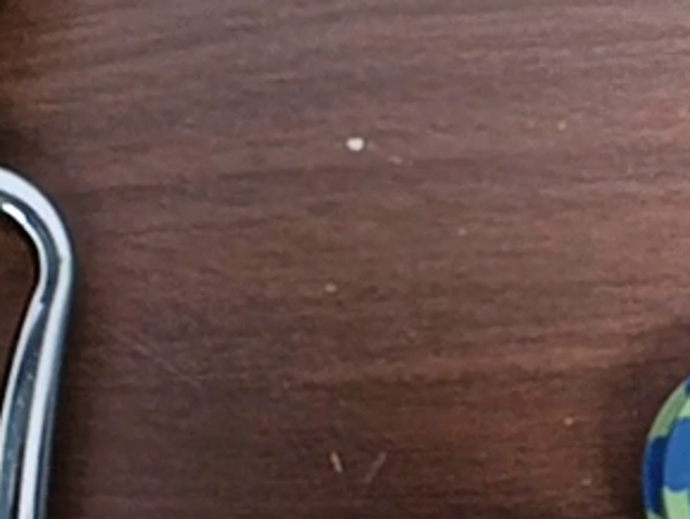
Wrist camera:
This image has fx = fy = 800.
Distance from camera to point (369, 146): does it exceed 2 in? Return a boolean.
true
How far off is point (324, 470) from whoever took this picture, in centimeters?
12.3 cm
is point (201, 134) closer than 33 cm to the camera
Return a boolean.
true
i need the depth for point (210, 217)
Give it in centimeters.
14.1 cm
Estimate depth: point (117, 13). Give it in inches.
6.3 in
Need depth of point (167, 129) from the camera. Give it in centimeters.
14.9 cm
